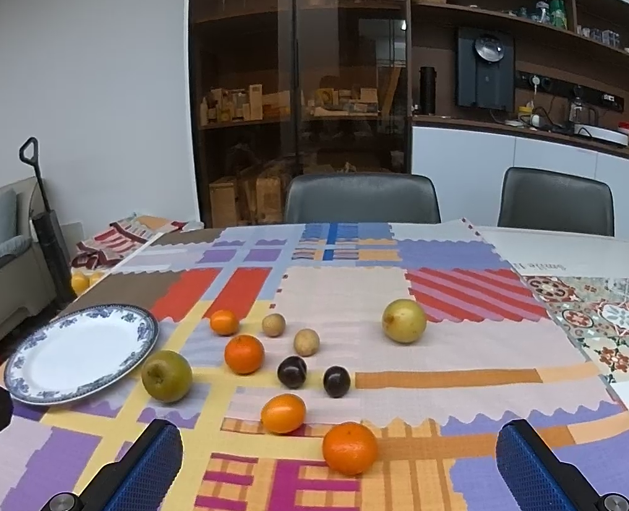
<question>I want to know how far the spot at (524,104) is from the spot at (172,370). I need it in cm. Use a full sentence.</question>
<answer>A string stretched from the spot at (524,104) to the spot at (172,370) would measure 183 centimetres.</answer>
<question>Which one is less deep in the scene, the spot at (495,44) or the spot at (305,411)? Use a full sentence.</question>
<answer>Of the spot at (495,44) and the spot at (305,411), the one in front from the camera's view is the spot at (305,411).</answer>
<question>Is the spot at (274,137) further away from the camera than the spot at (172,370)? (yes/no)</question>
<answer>Yes</answer>
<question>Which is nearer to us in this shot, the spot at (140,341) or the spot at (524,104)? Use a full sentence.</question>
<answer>Between the spot at (140,341) and the spot at (524,104), the one closer to the camera is the spot at (140,341).</answer>
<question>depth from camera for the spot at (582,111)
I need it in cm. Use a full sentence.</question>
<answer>Seen from the camera, the spot at (582,111) lies at a depth of 139 centimetres.</answer>
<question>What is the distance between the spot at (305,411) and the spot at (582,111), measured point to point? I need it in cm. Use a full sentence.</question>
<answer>distance from the spot at (305,411) to the spot at (582,111) is roughly 187 centimetres</answer>
